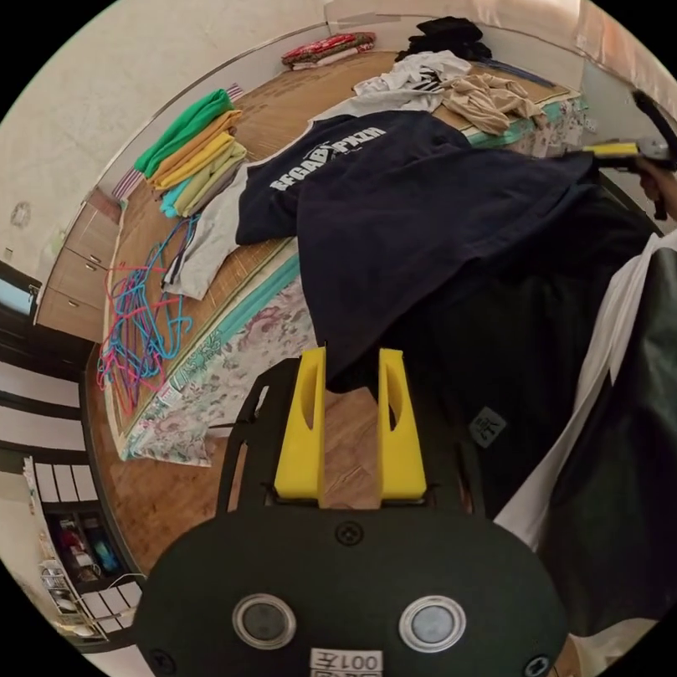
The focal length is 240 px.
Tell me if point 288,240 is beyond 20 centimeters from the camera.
yes
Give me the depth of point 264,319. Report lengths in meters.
0.438 meters
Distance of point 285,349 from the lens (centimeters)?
55.4 centimeters
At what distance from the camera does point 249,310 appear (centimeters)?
40.6 centimeters
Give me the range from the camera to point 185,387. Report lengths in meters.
0.420 meters
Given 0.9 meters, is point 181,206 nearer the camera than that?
yes
